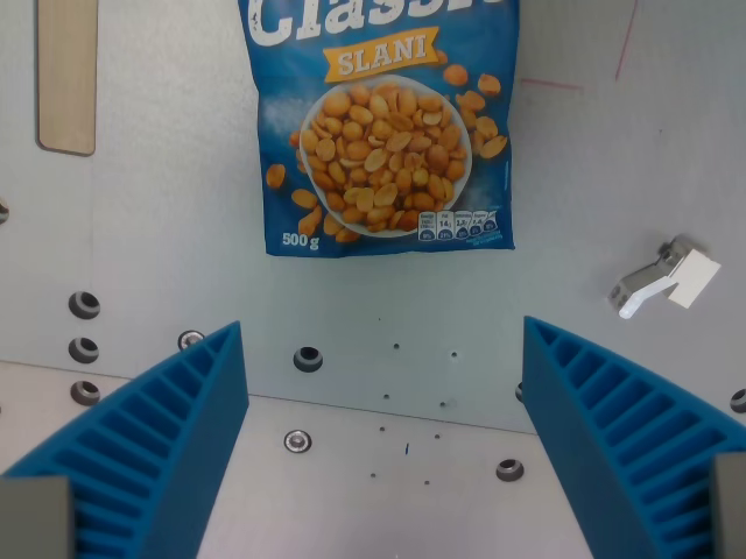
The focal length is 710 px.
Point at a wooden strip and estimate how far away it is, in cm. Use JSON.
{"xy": [67, 73], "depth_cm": 37.0}
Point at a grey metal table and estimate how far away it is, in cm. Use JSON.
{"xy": [163, 233], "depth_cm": 40.4}
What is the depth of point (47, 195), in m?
0.395
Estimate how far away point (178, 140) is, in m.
0.383
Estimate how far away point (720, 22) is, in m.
0.361
